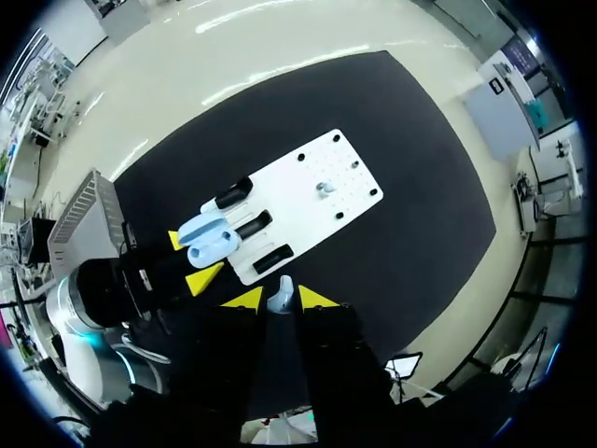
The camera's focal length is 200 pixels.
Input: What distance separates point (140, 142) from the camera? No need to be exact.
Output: 33 cm
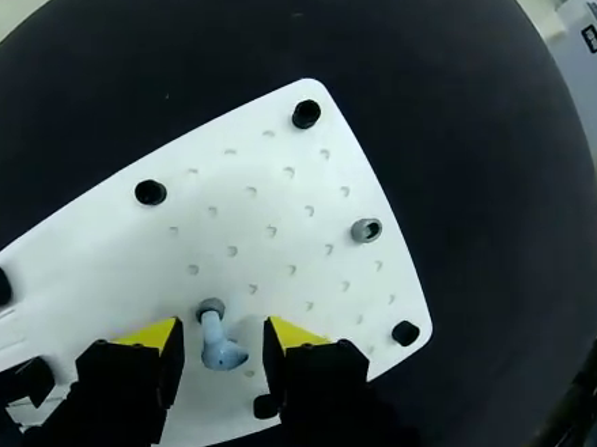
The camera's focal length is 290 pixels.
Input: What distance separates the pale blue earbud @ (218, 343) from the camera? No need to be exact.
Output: 10 cm
